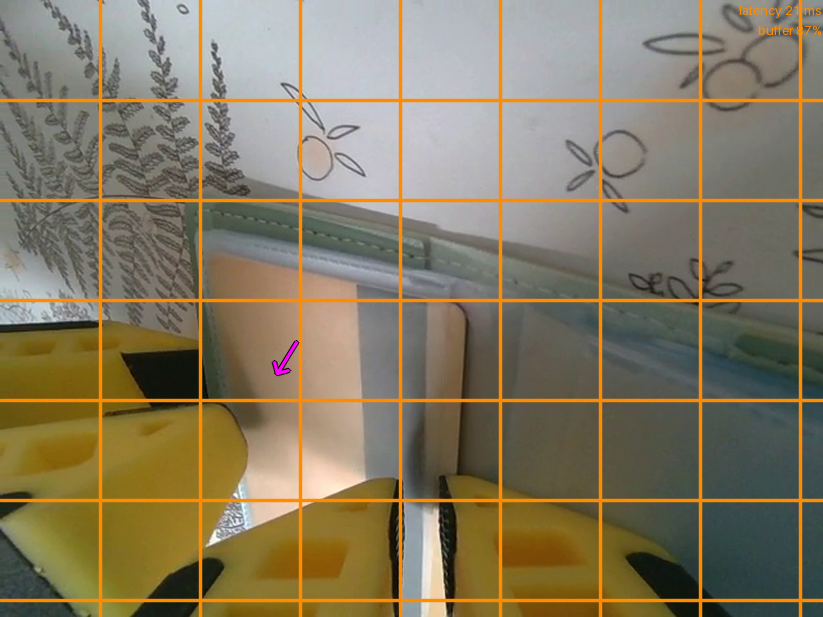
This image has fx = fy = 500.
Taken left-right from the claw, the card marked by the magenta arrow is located three centimetres to the left.
